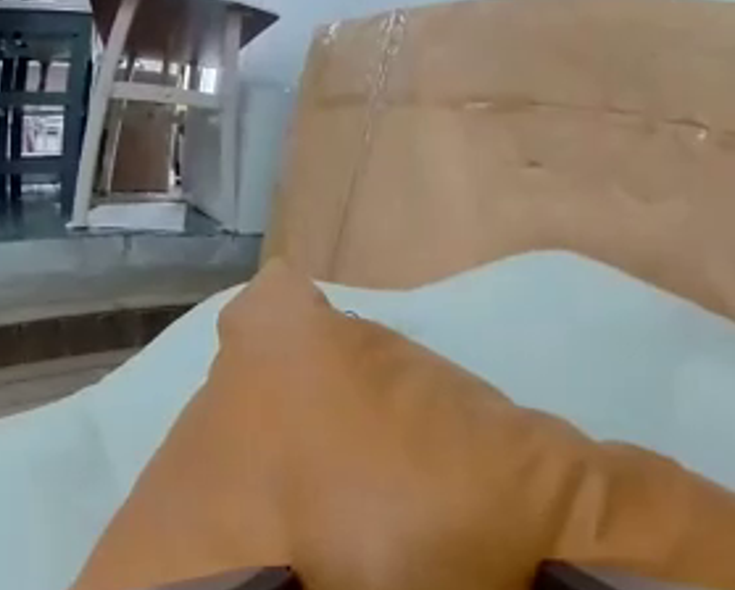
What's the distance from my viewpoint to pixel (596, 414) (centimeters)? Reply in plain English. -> Somewhere near 26.1 cm.
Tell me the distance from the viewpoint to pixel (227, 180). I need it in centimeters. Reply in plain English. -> Looks like 141.9 cm.
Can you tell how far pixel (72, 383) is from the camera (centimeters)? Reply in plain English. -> Roughly 77.3 cm.
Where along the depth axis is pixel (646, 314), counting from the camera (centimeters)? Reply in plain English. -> 28.6 cm, roughly.
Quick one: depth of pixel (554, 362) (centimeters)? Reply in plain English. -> It's 28.3 cm away.
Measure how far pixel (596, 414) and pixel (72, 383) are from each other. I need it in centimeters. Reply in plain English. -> About 98.0 cm apart.
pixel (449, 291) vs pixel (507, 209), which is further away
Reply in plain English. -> Pixel (507, 209) is further.
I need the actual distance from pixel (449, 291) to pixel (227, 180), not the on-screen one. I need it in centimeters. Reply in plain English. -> About 128.8 cm apart.
